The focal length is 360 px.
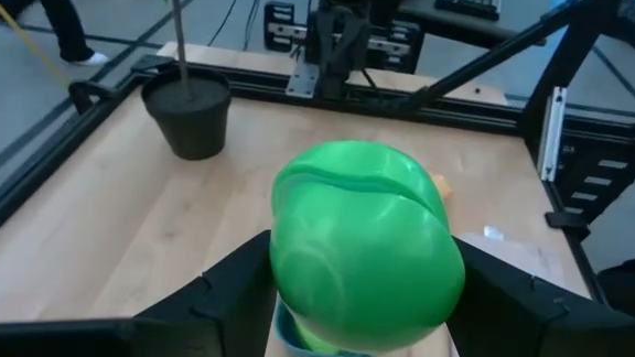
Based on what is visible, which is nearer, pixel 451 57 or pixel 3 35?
pixel 451 57

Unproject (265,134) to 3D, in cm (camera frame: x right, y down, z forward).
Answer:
(-8.8, -7.3, 60.9)

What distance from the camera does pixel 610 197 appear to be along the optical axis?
70.9 centimetres

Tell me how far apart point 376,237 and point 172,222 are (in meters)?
0.442

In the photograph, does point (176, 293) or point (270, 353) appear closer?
point (176, 293)

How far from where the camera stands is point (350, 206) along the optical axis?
75 millimetres

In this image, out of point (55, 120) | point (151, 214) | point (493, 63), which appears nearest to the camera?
point (151, 214)

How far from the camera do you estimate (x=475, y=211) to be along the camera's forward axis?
514 millimetres

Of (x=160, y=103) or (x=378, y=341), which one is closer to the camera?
(x=378, y=341)

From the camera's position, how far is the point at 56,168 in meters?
0.517

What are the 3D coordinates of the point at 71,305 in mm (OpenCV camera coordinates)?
(-259, 134, 375)

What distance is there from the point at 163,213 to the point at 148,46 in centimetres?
246.9

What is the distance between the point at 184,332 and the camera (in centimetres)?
5.0

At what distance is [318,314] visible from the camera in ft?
0.247

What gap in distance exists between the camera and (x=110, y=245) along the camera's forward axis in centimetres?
43.2

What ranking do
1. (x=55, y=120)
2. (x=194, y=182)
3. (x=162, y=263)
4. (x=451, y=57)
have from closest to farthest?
1. (x=162, y=263)
2. (x=194, y=182)
3. (x=451, y=57)
4. (x=55, y=120)

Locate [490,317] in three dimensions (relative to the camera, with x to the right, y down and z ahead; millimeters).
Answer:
(37, 30, 74)

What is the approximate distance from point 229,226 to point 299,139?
0.683ft

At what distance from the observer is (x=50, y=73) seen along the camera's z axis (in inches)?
85.99

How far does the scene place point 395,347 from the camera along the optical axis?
0.078 m

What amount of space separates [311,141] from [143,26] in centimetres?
268.2

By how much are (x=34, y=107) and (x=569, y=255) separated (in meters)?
2.407

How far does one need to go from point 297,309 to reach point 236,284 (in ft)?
0.052
